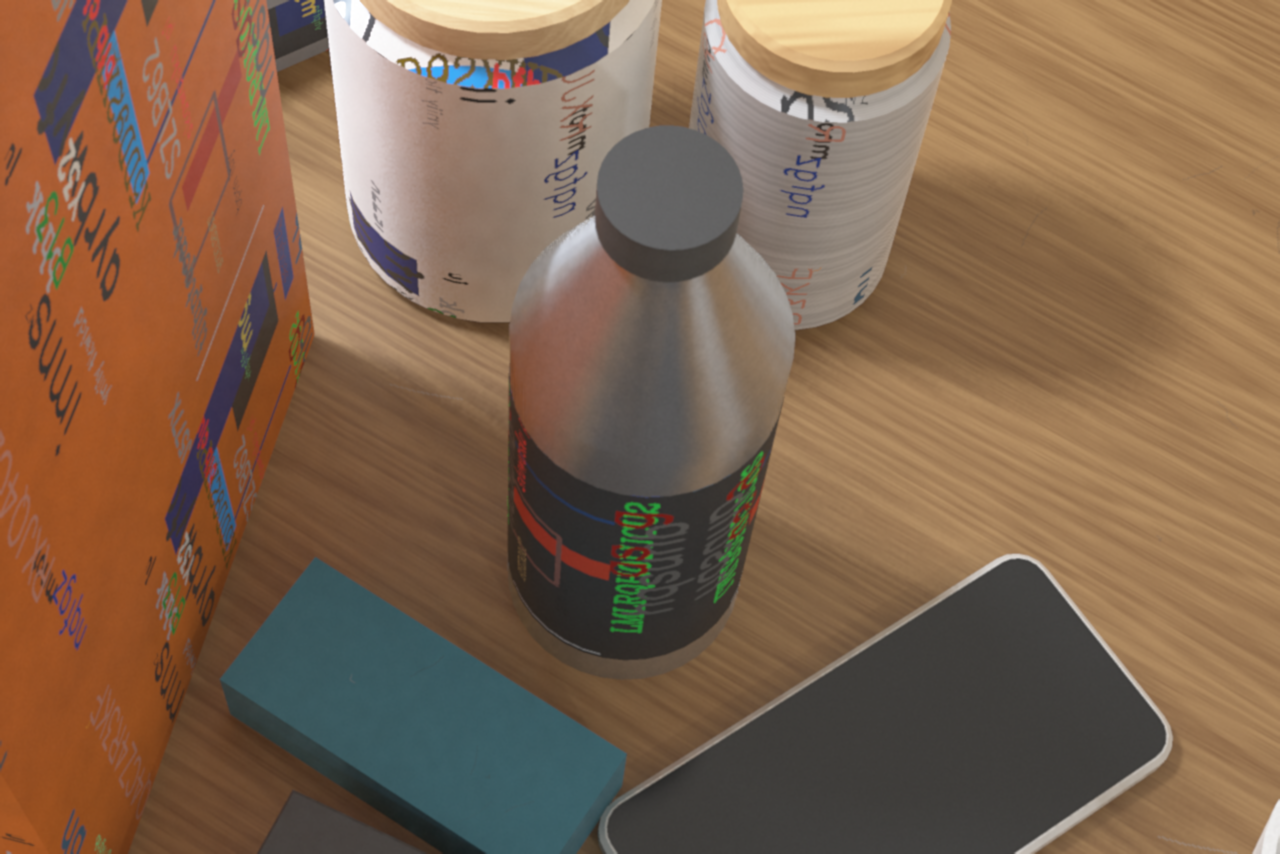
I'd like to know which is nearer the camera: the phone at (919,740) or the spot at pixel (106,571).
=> spot at pixel (106,571)
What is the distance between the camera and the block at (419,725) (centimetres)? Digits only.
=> 59.9
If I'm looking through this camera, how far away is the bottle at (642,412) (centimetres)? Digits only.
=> 50.5
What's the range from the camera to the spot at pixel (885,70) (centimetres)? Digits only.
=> 57.4
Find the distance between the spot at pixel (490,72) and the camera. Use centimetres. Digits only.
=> 57.1
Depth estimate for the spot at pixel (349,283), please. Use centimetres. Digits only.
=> 68.8
